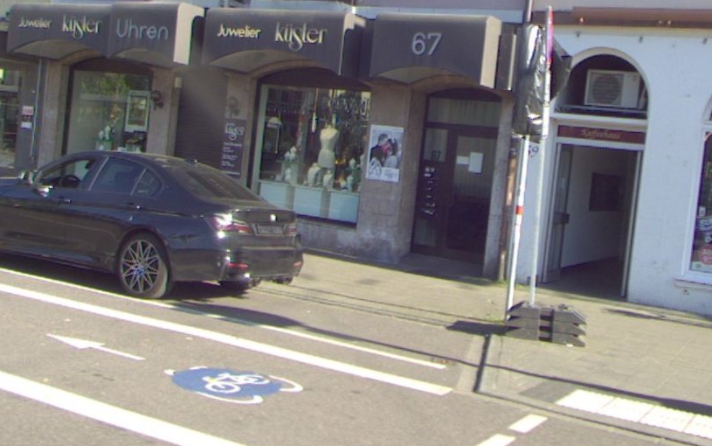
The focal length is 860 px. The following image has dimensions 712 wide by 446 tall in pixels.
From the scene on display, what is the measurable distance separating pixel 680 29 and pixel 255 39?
6350 mm

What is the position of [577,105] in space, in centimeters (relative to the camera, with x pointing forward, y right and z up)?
(1381, 360, 185)

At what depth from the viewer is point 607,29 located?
12.0 m

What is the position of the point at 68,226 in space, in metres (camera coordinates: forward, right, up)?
(9.43, -3.07, -0.03)

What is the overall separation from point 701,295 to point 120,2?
38.1 ft

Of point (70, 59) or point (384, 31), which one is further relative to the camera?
point (70, 59)

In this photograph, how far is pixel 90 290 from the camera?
9.50 meters

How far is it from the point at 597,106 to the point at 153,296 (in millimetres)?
7298

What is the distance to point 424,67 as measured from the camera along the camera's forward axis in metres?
12.1

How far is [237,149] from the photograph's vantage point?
601 inches

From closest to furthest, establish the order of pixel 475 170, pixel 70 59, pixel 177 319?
pixel 177 319 < pixel 475 170 < pixel 70 59

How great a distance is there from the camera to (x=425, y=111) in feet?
45.9

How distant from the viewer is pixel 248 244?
29.7ft

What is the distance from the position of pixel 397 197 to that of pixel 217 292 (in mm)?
4261

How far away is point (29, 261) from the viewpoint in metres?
11.0

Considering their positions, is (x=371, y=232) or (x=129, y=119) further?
(x=129, y=119)

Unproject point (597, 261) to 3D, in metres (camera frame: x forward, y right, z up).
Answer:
(16.14, 4.58, -0.69)

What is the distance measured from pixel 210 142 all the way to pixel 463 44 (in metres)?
5.74

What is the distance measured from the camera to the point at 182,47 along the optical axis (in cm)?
1398

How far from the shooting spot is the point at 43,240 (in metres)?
9.72

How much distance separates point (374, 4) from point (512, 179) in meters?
3.66

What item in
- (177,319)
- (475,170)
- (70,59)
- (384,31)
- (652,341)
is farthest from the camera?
(70,59)
